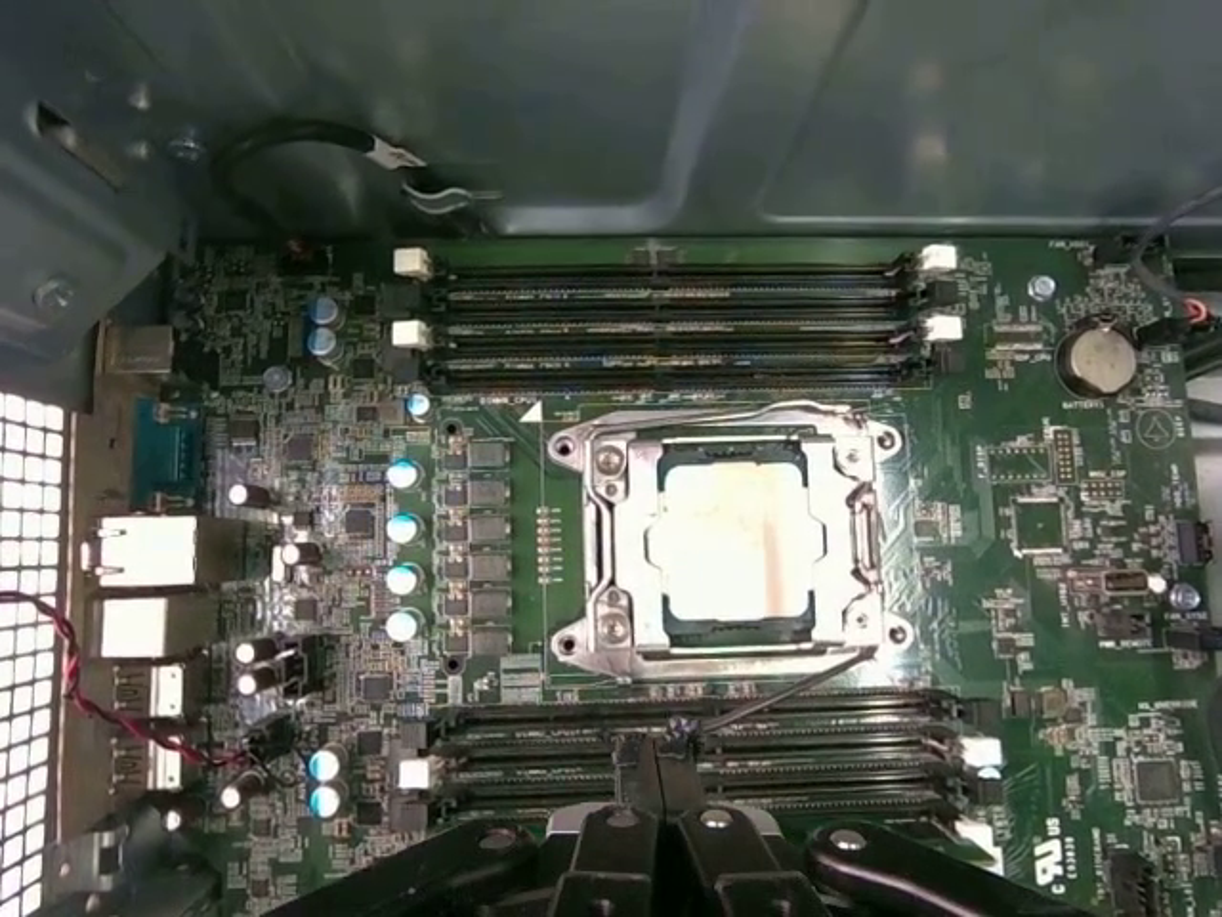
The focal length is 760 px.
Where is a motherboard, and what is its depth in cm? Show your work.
Location: (575, 491)
Edge pixels: (252, 576), (1203, 576)
Apparent size = 1203 - 252 = 951 px
True size ≈ 27.8 cm
Depth = focal length * true size / apparent size = 760 * 27.8 / 951 = 22.2 cm
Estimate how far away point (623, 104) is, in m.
0.165
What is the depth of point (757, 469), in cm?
21.3
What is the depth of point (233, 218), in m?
0.201
